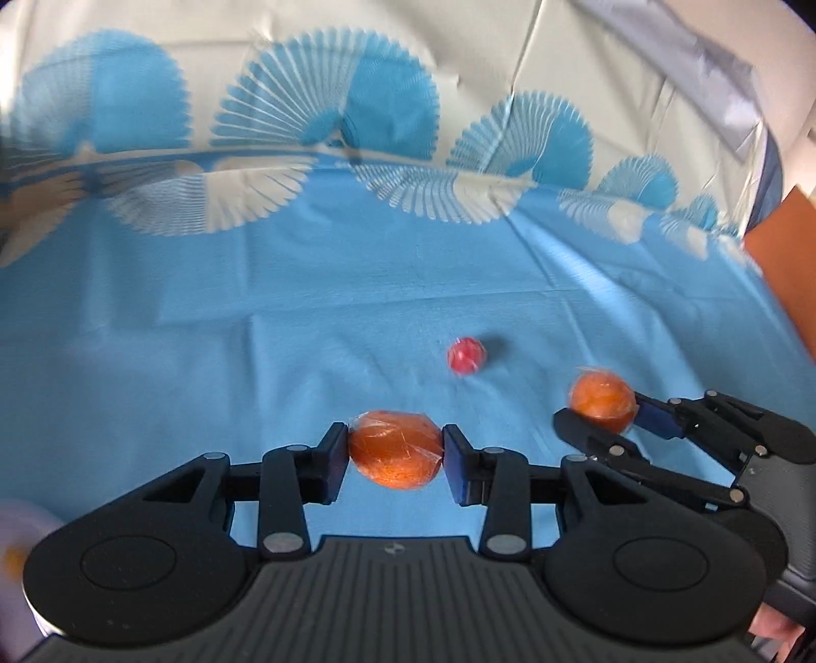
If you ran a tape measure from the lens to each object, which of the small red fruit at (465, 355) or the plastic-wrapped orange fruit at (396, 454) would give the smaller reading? The plastic-wrapped orange fruit.
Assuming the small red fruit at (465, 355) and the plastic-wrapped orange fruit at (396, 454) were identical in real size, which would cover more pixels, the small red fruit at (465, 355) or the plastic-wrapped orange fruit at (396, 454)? The plastic-wrapped orange fruit.
